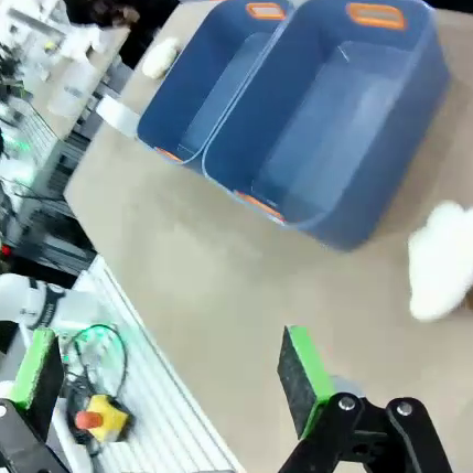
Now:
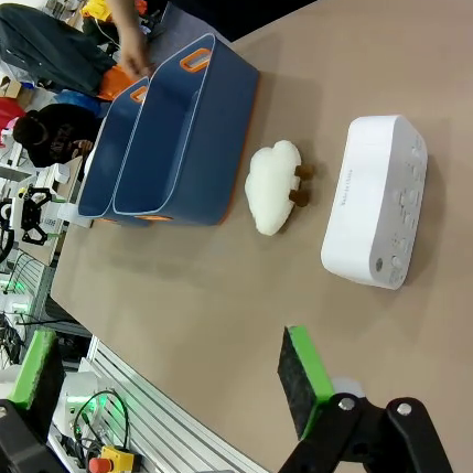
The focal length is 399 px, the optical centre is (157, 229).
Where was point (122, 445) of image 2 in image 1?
[114, 395]
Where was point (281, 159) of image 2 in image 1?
out of view
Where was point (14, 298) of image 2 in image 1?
[16, 164]
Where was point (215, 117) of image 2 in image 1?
[400, 123]
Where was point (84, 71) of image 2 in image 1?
out of view
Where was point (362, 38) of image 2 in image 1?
out of view
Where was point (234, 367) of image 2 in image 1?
hidden
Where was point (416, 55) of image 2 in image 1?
out of view
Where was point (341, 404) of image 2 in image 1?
on the gripper
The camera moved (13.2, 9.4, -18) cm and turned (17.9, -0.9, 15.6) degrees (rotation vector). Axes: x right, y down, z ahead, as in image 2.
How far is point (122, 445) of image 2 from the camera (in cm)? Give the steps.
Same point in image 1: (114, 395)
Lens distortion: too large to triangulate
Depth by eye ≈ 85.5 cm
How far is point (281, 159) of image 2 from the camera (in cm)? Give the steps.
Same point in image 1: out of view, so can't triangulate
Depth by eye ≈ 42.7 cm
